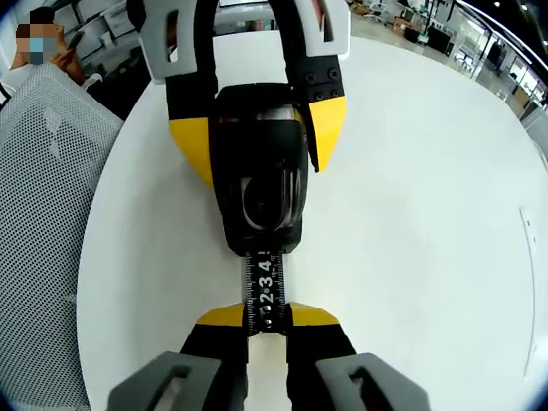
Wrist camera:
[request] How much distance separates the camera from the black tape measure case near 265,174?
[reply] Approximately 3.5 inches
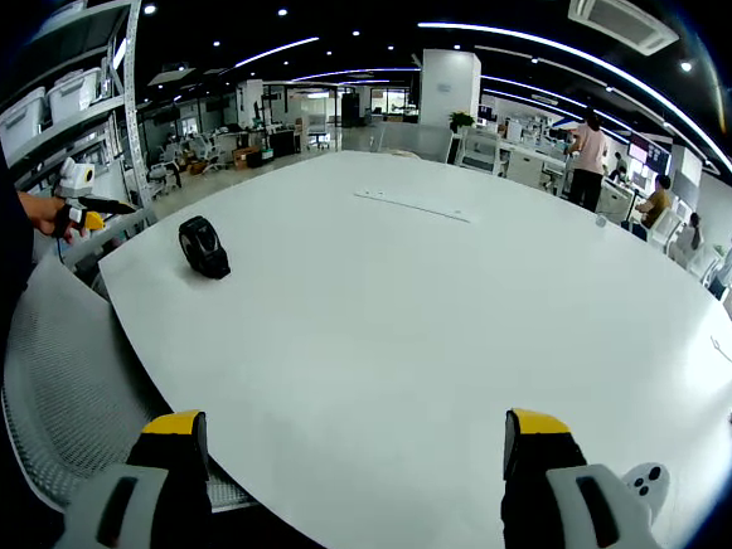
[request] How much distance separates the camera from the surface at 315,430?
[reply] Approximately 7.9 inches
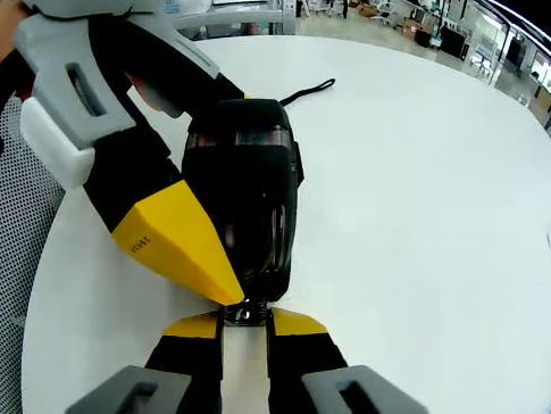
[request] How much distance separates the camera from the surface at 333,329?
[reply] Approximately 4.9 inches
